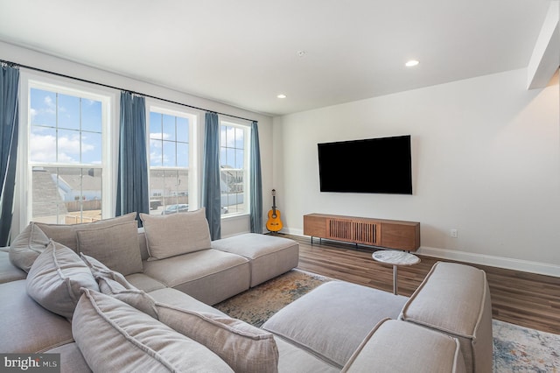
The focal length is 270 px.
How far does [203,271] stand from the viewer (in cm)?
236

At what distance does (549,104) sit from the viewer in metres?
3.11

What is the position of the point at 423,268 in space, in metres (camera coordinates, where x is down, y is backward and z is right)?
(1.07, -3.56, 1.87)

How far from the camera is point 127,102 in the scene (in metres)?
3.59

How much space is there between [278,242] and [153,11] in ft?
8.42

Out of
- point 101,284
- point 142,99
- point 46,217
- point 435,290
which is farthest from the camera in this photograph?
point 142,99

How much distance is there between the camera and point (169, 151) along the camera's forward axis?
4305mm

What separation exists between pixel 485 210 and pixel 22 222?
5.57 meters

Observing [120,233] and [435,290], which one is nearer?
[435,290]

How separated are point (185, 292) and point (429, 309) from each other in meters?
1.75

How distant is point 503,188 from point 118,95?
5.21 metres

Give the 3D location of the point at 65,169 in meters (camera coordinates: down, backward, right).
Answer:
(-0.20, -3.26, -2.57)

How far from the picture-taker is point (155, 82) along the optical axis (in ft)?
12.8

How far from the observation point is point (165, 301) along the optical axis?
5.81ft

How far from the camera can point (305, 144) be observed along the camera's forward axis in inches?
218

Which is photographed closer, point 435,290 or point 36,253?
point 435,290

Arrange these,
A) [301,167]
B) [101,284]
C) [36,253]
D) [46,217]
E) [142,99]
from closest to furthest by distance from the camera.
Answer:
[101,284], [36,253], [46,217], [142,99], [301,167]

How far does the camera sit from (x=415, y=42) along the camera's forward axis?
2.74 m

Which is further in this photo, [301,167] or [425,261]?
[301,167]

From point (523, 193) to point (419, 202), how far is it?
1221mm

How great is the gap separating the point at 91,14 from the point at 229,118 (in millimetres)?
2891

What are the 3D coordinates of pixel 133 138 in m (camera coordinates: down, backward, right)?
(-0.63, -3.62, -1.95)

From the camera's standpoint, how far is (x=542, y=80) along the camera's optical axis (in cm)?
310
